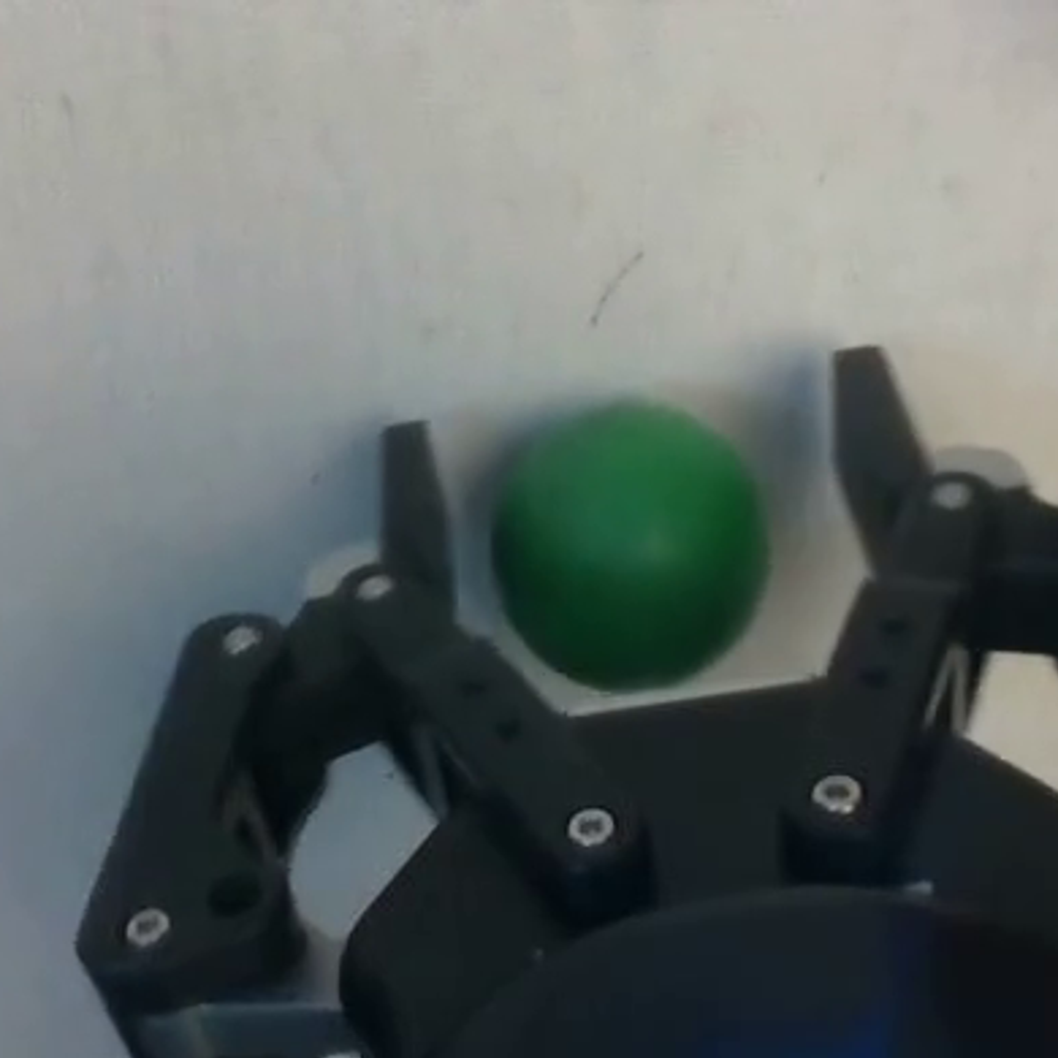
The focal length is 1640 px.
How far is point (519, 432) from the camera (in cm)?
26.7
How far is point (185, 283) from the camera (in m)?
0.251
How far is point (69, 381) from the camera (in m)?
0.260
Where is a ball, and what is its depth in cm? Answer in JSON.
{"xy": [630, 543], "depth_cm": 23.8}
